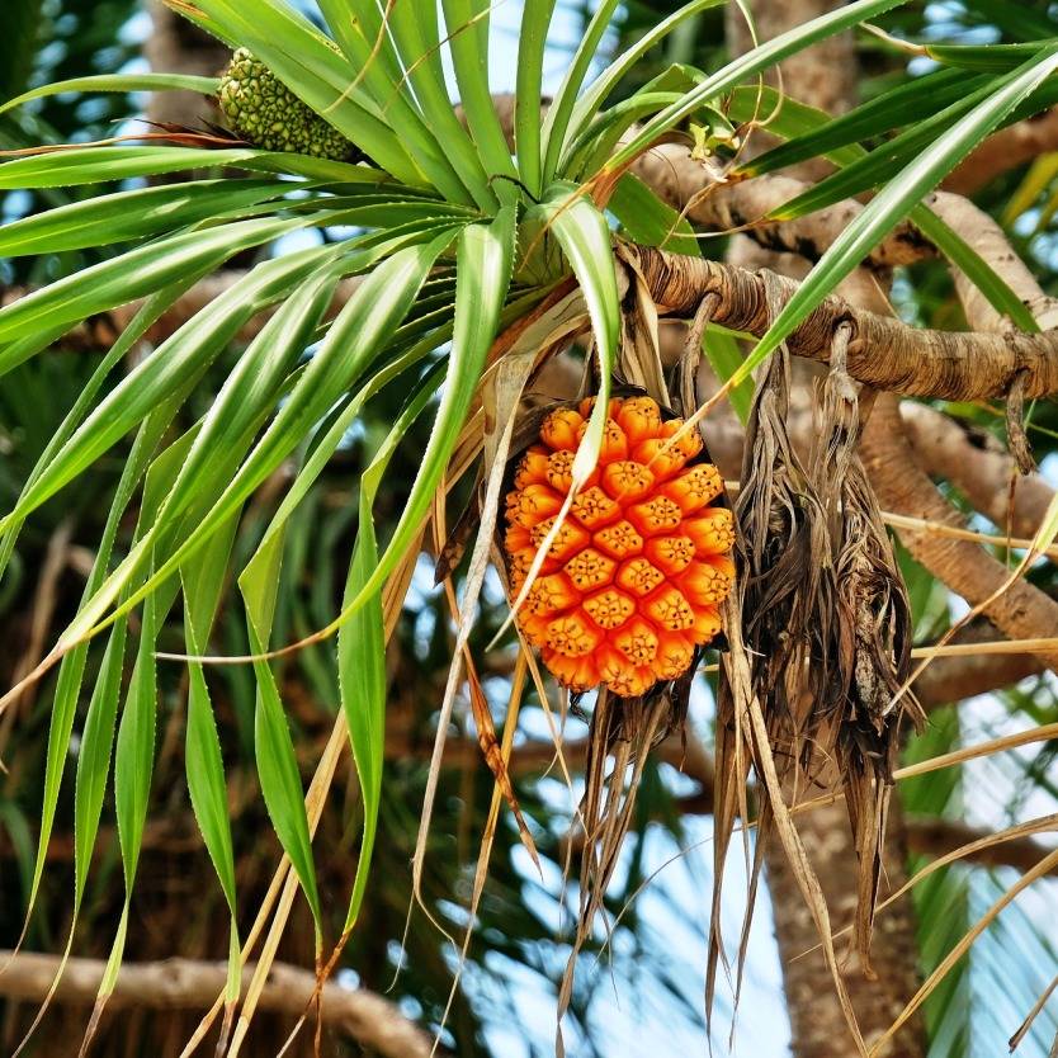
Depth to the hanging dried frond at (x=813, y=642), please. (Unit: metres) 1.447 metres
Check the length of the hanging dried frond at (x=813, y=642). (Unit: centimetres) 49.0 centimetres
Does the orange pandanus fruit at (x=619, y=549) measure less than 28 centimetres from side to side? yes
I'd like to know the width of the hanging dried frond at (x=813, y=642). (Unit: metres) 0.111 metres
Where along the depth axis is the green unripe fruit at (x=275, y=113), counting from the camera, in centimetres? 154.0 centimetres
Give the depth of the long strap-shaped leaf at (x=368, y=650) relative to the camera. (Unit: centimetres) 138.6 centimetres
